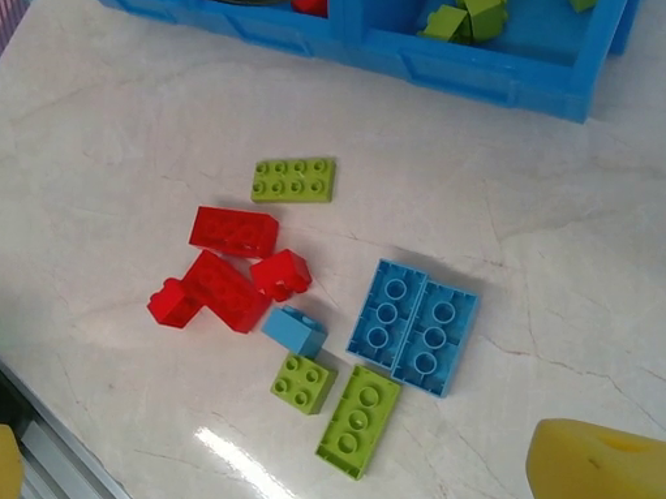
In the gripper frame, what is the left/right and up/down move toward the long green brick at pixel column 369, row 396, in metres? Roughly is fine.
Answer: Aligning the claw with the long green brick at pixel column 369, row 396 in the gripper's frame takes 0.06 m to the right and 0.15 m down.
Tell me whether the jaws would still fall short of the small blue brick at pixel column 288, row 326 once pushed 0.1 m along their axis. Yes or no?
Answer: yes
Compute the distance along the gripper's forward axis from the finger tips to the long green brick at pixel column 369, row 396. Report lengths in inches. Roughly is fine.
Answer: The long green brick at pixel column 369, row 396 is 7 in ahead.
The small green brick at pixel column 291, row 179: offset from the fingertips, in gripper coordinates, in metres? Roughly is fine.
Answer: In the end effector's own frame, reaching the small green brick at pixel column 291, row 179 takes a move of 0.02 m to the right, 0.05 m down and 0.31 m forward.
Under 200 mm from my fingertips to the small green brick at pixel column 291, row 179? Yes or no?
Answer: no
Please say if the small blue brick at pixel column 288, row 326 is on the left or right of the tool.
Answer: I'd say right.
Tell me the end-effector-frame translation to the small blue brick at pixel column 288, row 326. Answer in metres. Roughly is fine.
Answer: Using the gripper's own axes, the move from the fingertips to the small blue brick at pixel column 288, row 326 is 0.01 m to the right, 0.12 m down and 0.21 m forward.
